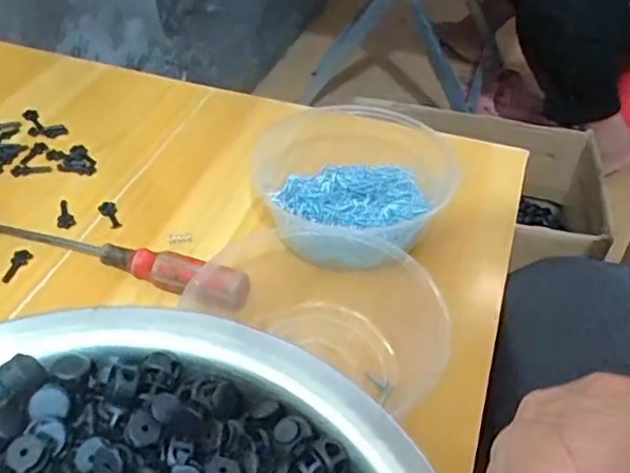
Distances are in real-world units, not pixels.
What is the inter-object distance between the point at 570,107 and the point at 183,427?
1508 millimetres

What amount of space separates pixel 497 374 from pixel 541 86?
3.998 feet

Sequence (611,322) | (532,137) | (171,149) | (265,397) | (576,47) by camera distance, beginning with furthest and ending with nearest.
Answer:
(576,47), (532,137), (171,149), (611,322), (265,397)

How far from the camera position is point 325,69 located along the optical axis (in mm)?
1754

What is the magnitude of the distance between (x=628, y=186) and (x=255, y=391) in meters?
1.341

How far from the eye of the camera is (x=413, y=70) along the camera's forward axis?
1767mm

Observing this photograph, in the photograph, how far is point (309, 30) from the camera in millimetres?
1627

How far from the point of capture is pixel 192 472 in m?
0.246

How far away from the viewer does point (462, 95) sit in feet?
5.095

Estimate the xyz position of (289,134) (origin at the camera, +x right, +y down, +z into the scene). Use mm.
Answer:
(-21, -86, 552)

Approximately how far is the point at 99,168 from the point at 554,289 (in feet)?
1.201

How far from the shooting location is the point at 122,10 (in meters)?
1.008

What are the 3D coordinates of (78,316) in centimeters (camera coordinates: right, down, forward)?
(-11.1, 3.8, 30.7)

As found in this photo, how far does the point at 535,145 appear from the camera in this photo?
1.139 m

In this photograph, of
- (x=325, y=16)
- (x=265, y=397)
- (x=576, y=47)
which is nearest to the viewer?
(x=265, y=397)

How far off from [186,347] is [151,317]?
23 millimetres

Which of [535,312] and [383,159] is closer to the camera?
[535,312]

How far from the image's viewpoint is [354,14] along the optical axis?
155.3 cm

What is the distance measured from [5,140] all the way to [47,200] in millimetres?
99

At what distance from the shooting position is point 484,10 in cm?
153.4

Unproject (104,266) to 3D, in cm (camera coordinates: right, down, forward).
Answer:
(-14.6, 2.1, 45.7)

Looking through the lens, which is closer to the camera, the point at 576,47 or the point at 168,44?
the point at 168,44

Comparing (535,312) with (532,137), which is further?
(532,137)
